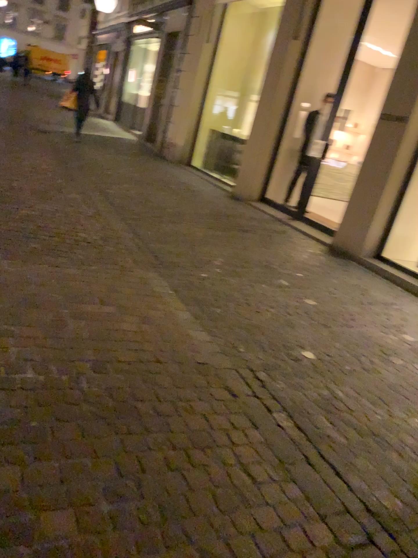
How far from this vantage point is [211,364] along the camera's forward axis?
2637 mm

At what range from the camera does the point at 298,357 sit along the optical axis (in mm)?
3000

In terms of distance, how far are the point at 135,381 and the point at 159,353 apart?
0.35 meters

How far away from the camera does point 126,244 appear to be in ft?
14.0

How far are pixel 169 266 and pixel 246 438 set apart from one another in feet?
7.11

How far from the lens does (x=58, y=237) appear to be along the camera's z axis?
12.7 feet

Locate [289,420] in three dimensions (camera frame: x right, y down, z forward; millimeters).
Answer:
(409, 743, 2322)

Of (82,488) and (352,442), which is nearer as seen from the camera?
(82,488)

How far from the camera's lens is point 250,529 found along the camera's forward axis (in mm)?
1611

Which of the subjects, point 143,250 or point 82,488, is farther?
point 143,250

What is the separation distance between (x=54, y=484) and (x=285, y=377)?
60.3 inches

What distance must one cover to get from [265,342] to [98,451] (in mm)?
1590

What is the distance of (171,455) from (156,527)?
344 mm

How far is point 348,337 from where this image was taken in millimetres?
3486

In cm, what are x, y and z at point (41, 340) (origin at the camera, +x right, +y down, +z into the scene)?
(-84, 34, 233)

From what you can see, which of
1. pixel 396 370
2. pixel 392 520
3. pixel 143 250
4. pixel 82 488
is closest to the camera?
pixel 82 488

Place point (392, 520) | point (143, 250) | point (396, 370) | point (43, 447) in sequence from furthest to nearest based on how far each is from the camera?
point (143, 250), point (396, 370), point (392, 520), point (43, 447)

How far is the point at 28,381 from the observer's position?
79.1 inches

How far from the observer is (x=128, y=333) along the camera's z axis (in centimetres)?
267

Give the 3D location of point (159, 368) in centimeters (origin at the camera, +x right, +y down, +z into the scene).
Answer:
(-26, 50, 242)

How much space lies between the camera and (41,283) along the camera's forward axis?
294 cm

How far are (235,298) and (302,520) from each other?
6.87ft
